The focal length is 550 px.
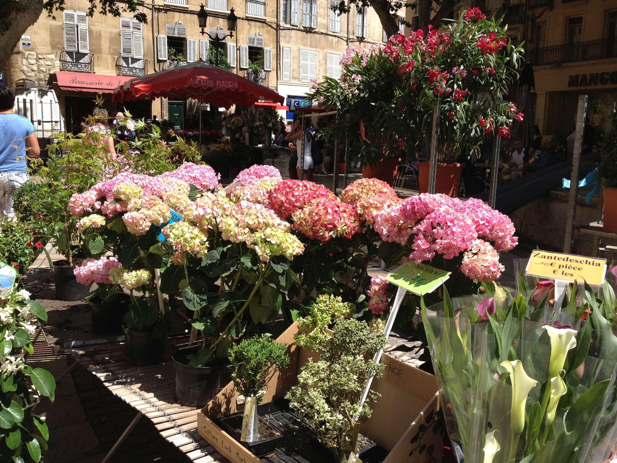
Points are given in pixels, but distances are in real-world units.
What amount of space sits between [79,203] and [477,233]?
2007 mm

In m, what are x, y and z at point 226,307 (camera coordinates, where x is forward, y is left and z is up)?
(2.32, 0.35, -0.32)

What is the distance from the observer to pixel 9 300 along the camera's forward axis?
1.94 metres

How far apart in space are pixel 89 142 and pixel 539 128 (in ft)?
74.0

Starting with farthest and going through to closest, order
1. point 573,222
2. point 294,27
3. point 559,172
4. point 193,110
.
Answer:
point 294,27
point 193,110
point 559,172
point 573,222

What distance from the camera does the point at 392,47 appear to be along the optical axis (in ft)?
16.5

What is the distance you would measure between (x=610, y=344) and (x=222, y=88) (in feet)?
29.3

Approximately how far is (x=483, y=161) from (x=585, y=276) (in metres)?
12.2

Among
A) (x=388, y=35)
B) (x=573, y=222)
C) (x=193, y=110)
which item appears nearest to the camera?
(x=573, y=222)

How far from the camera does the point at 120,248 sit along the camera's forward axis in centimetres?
274

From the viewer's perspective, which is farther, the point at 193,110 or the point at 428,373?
the point at 193,110

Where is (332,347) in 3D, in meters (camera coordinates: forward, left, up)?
(1.90, -0.08, -0.40)

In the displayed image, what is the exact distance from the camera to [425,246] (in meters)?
2.03

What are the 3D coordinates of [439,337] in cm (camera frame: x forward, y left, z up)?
(150, -36, -29)

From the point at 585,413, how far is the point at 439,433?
2.19 feet

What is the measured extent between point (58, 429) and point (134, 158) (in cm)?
193

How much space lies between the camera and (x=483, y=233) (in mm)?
2146

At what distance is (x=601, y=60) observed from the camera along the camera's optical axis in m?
21.0

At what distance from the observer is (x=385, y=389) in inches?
81.6

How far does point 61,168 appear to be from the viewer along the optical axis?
4688 mm

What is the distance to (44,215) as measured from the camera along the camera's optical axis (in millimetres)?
4586

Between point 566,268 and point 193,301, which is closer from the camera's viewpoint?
point 566,268

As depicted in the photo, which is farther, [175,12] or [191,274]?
[175,12]
